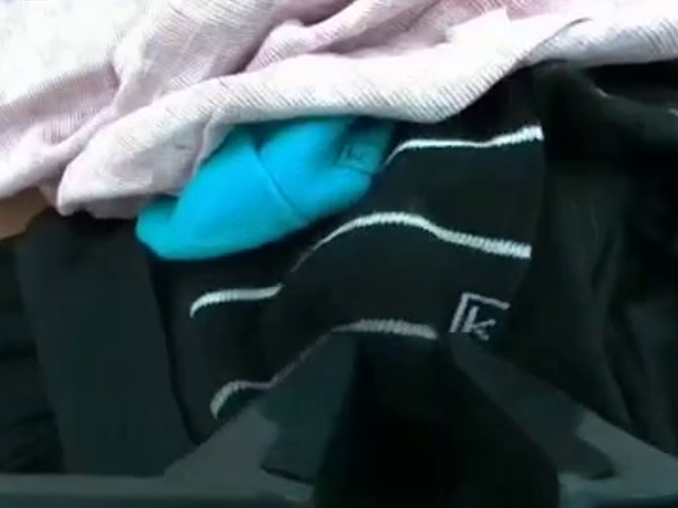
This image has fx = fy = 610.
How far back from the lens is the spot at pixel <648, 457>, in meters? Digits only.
0.062
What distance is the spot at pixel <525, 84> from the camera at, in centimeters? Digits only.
12.2
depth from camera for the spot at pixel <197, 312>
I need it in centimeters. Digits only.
13.0
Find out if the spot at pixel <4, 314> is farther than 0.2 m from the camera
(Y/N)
N
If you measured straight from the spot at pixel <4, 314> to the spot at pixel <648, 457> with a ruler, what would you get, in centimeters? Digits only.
16.1
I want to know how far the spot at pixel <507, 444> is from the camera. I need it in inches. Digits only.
2.8
